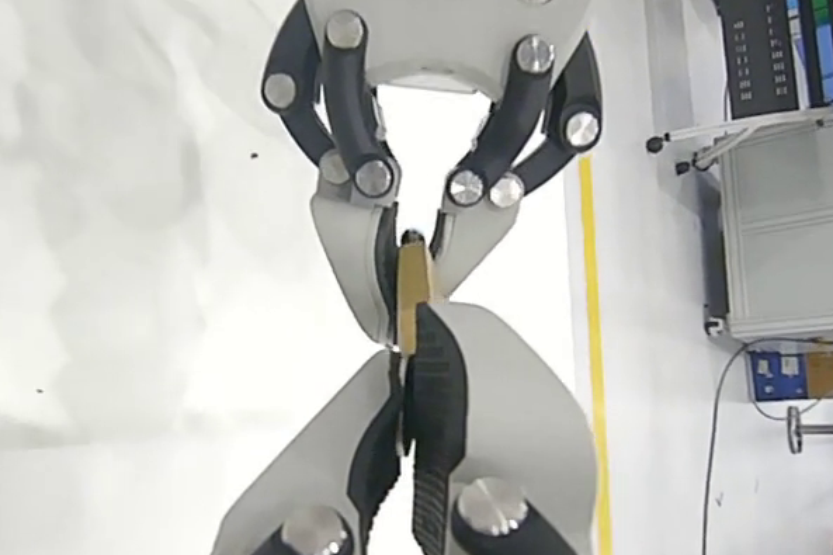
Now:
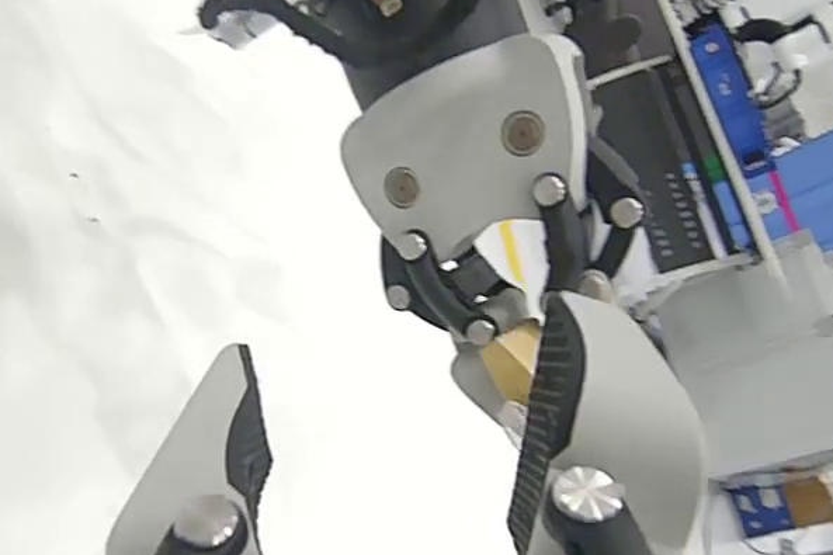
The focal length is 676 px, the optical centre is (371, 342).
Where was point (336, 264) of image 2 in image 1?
hidden
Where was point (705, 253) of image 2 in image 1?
[789, 102]
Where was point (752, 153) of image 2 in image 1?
out of view
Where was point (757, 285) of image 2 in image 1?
out of view
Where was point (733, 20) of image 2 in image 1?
out of view
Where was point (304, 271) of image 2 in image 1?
hidden
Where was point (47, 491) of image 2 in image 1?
[103, 217]
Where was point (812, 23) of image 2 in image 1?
out of view
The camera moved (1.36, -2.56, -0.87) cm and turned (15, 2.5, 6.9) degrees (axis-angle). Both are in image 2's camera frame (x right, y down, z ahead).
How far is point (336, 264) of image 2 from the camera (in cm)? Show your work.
Match in image 1: hidden, so can't triangulate
Estimated depth: about 42.8 cm
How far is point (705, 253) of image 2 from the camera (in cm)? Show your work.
Match in image 1: (789, 102)
Lens distortion: small
With the camera's turn undone = (789, 102) rotated by (-15, -2.5, -6.9) degrees = (706, 249)
Shift in y = 249 - 253 = -4 px, too small to triangulate
Estimated depth: about 285.8 cm
